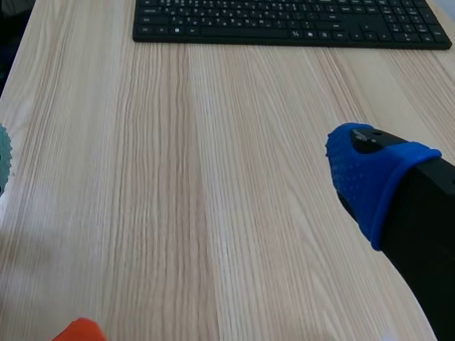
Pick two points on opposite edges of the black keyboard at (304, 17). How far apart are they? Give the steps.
True size: about 40.7 cm
Edges: (136, 13), (437, 21)
Size in the image = sqrt((437 - 136)^2 + (21 - 13)^2) = 301 px
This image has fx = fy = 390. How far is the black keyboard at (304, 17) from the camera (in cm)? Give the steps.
Depth = focal length * true size / size in the image = 390 * 40.7 / 301 = 52.7 cm
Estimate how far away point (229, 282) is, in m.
0.288
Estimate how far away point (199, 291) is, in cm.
28.3
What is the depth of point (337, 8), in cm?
53.0
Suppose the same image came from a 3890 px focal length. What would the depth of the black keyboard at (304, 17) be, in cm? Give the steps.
Depth = focal length * true size / size in the image = 3890 * 40.7 / 301 = 526.0 cm
